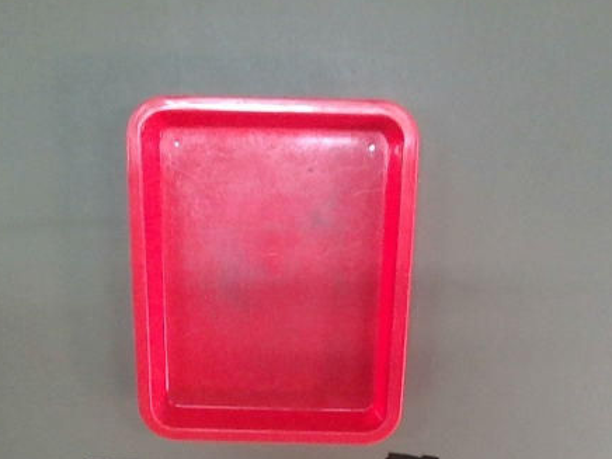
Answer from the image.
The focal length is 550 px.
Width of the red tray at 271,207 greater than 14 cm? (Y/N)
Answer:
Y
